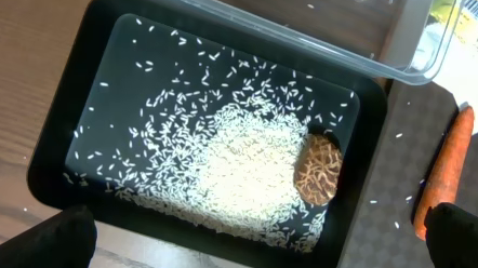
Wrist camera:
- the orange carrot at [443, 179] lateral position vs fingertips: Right 172 mm.
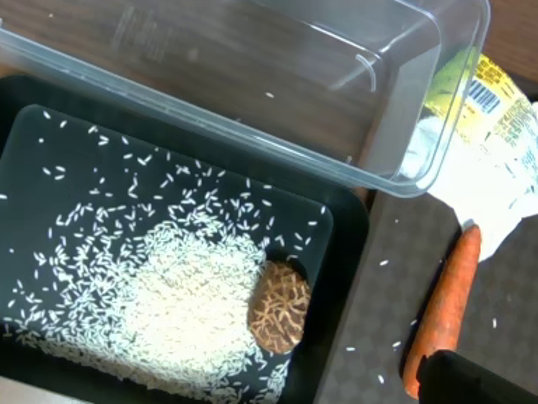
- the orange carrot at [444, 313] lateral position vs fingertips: Right 175 mm.
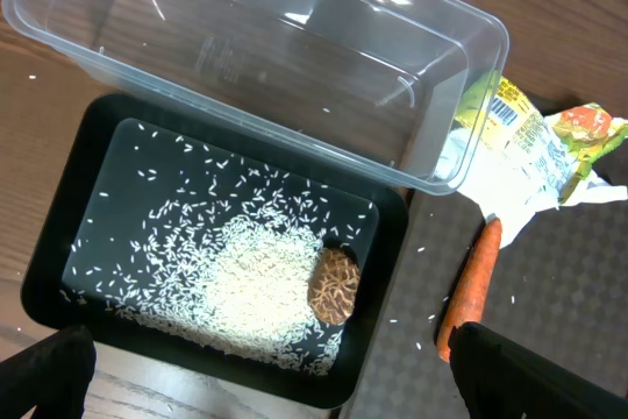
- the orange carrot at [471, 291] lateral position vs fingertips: Right 175 mm.
